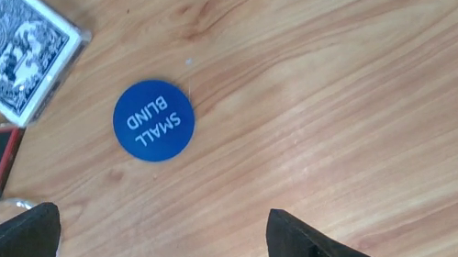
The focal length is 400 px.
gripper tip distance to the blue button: 97 mm
